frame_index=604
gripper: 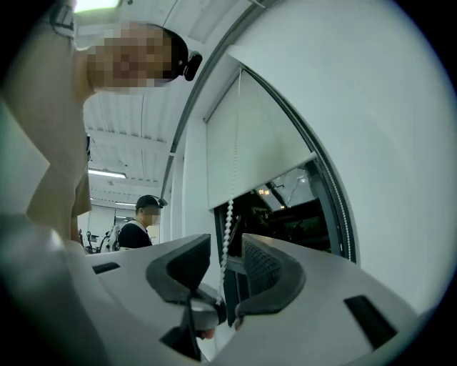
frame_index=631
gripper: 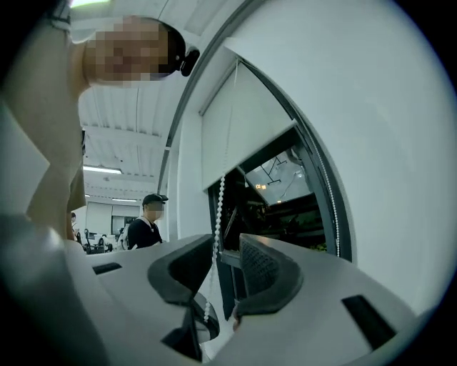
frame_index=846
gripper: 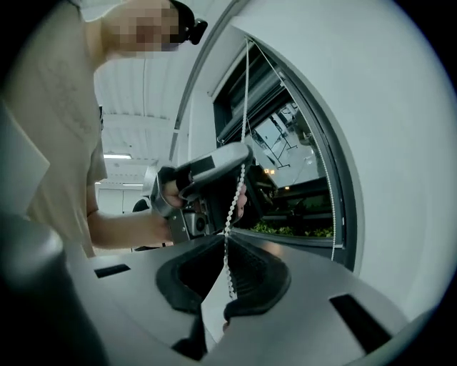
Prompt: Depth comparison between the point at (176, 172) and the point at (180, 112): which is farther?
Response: That would be the point at (180, 112).

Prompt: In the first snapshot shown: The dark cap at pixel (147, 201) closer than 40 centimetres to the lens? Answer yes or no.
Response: no

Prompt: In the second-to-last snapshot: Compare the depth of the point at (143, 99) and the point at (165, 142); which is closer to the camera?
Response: The nearer one is the point at (143, 99).

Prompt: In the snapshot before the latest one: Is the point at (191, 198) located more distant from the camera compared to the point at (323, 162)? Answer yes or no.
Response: yes

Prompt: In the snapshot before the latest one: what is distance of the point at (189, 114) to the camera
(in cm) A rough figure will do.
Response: The depth is 110 centimetres.

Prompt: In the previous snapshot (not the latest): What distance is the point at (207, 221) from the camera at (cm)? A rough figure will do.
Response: Around 77 centimetres.

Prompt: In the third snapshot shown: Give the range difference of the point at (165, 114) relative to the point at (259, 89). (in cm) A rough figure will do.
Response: Close to 109 centimetres.

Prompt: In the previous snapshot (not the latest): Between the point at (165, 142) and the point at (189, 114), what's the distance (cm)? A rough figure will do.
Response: That's roughly 89 centimetres.

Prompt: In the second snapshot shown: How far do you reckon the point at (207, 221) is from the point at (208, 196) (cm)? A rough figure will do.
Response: Roughly 20 centimetres in a straight line.

